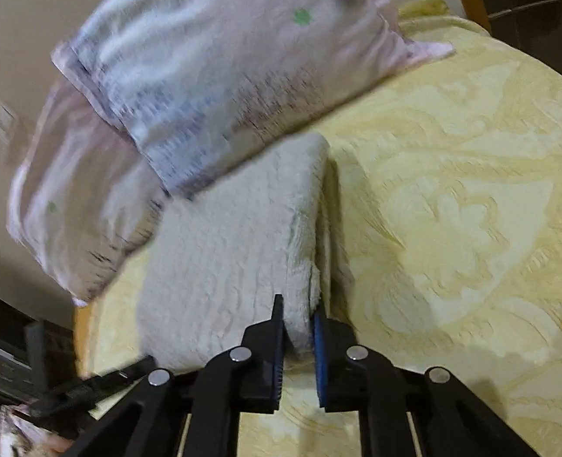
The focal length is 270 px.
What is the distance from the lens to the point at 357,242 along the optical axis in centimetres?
20.3

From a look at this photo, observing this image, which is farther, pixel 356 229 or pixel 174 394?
pixel 356 229

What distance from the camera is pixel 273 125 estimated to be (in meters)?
0.32

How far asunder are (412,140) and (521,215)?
12.5 cm

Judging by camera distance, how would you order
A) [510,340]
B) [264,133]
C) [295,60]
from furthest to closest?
[264,133] > [295,60] > [510,340]

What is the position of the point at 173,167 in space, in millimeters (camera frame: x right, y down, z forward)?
(-156, -89, 358)

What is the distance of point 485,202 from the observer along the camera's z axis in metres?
0.15

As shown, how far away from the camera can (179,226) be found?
0.28 meters

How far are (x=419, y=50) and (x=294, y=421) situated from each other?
44.2 cm

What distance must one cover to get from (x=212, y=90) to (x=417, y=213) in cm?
26.1

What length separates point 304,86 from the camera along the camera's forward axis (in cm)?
28.3

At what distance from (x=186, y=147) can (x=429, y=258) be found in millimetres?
317

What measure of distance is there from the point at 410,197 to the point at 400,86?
0.17 meters

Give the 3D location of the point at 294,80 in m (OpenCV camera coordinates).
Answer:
(0.013, -0.171, 0.276)

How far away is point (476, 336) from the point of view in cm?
11.5

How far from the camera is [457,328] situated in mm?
126

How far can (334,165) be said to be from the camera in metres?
0.26

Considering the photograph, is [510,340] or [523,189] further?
[523,189]

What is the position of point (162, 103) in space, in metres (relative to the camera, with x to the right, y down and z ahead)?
(-0.157, -0.162, 0.298)

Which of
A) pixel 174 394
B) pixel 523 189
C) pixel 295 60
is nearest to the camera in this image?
pixel 174 394

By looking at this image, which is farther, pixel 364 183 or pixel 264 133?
pixel 264 133

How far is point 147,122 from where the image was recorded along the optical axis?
31.6cm

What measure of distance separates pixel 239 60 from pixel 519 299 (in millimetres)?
337
